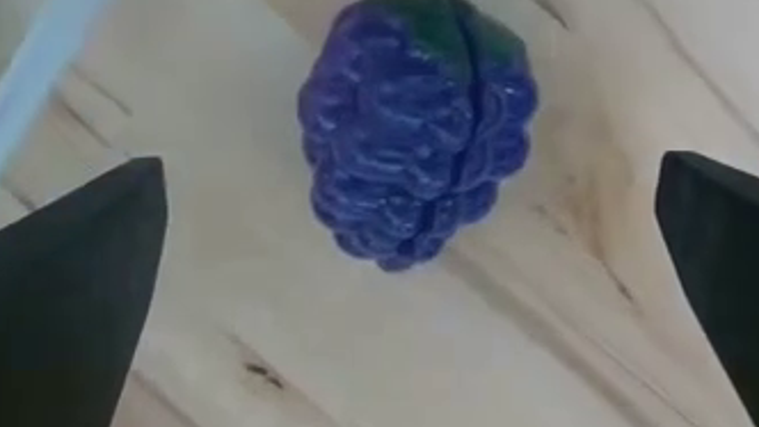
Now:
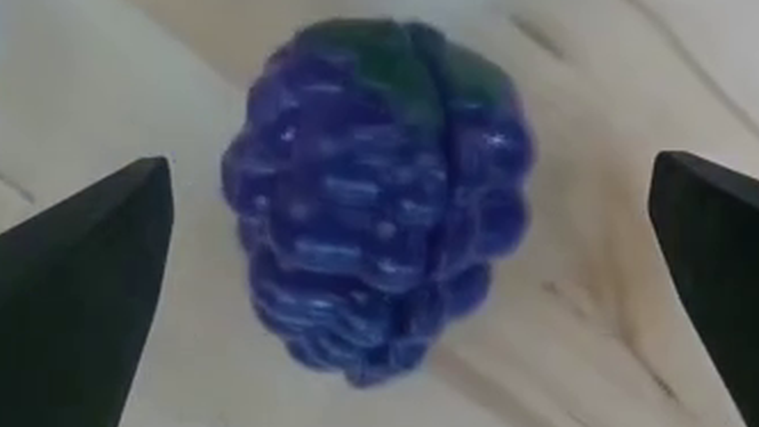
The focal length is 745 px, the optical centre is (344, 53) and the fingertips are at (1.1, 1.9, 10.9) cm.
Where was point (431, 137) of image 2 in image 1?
[462, 86]
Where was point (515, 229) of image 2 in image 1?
[518, 158]
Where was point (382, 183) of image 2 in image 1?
[424, 118]
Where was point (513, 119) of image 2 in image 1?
[523, 75]
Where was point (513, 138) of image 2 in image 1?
[522, 89]
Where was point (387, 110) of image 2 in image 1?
[432, 64]
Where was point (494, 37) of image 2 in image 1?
[514, 7]
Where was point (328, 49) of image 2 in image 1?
[387, 14]
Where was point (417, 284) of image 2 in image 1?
[442, 193]
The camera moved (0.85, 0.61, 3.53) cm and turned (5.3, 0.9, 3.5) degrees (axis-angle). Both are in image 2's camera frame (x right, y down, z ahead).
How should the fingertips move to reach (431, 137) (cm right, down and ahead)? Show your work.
Same point in image 1: (462, 86)
Lens distortion: small
Without the rotation = (462, 86) rotated by (-5.3, -0.9, -3.5) degrees = (455, 148)
Disparity in x = 455 − 431 = 24 px
Pixels from centre = 455 − 344 = 111 px
Depth = (focal length × move right − pixels from centre × move ahead) ÷ disparity = (745 × 0.85 − 111 × 3.53) ÷ 24 = (633.25 − 391.83) ÷ 24 = 241.42 ÷ 24 = 10.1 cm
Right of the camera = (x − centre x) × depth ÷ focal length = (431 − 344) × 10.1 ÷ 745 = 1.2 cm
Down from the camera = (y − centre y) × depth ÷ focal length = (137 − 53) × 10.1 ÷ 745 = 1.1 cm
From the fingertips = (right, down, depth) − fingertips = (1.2, 1.1, 10.1) − (1.1, 1.9, 10.9) = (0.1, -0.8, -0.8) cm
Between the fingers? maybe
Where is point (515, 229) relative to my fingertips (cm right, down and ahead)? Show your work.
Same point in image 1: (518, 158)
Lens distortion: small
Without the rotation = (518, 158) rotated by (-5.3, -0.9, -3.5) degrees = (517, 218)
Disparity in y = 218 − 229 = -11 px
Pixels from centre = 218 − 53 = 165 px
Depth = (focal length × move down − pixels from centre × move ahead) ÷ disparity = (745 × 0.61 − 165 × 3.53) ÷ (-11) = (454.45 − 582.45) ÷ (-11) = -128 ÷ (-11) = 11.6 cm
Right of the camera = (x − centre x) × depth ÷ focal length = (515 − 344) × 11.6 ÷ 745 = 2.7 cm
Down from the camera = (y − centre y) × depth ÷ focal length = (229 − 53) × 11.6 ÷ 745 = 2.7 cm
From the fingertips = (right, down, depth) − fingertips = (2.7, 2.7, 11.6) − (1.1, 1.9, 10.9) = (1.6, 0.8, 0.7) cm
Between the fingers? maybe
